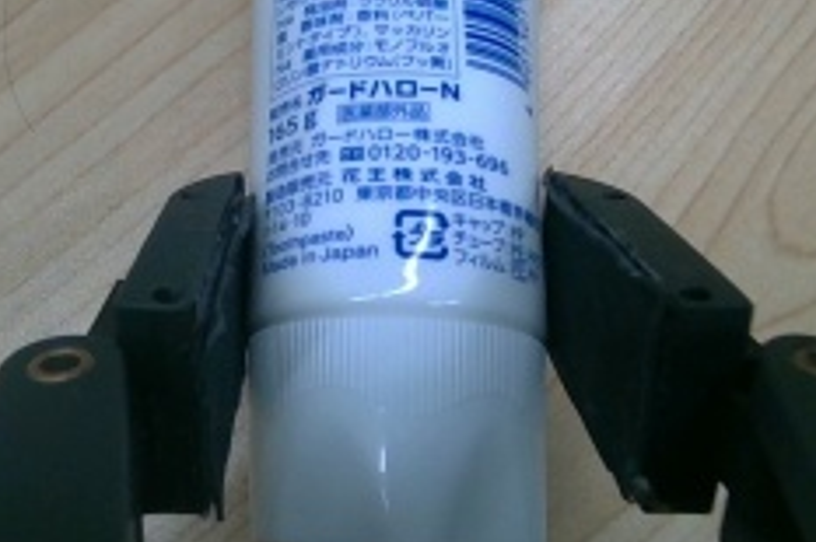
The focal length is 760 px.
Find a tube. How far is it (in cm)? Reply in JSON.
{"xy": [393, 312], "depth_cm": 7.6}
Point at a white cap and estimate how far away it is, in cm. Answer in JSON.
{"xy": [400, 400], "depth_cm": 7.4}
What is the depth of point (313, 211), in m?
0.081
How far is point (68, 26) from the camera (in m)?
0.142
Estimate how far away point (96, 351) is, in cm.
6.9
